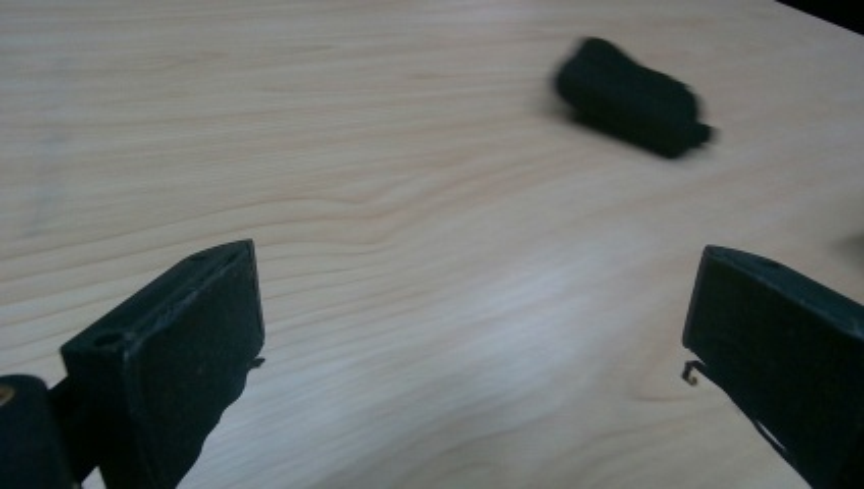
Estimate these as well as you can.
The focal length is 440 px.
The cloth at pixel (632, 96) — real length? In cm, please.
9.3 cm.

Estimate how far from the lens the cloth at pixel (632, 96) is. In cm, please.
24.5 cm.

